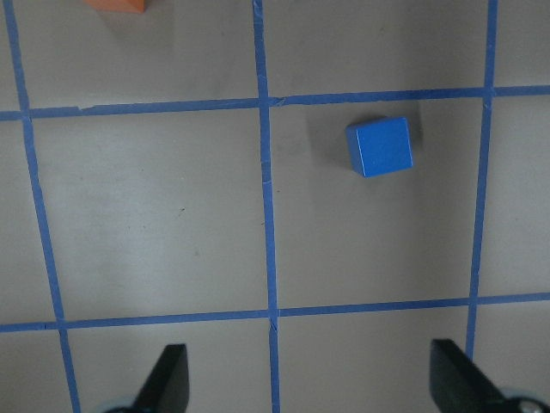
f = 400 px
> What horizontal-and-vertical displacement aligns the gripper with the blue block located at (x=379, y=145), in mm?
85 mm right, 90 mm up
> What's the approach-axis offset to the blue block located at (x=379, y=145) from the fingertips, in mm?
approximately 232 mm
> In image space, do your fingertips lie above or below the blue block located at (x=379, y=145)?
below
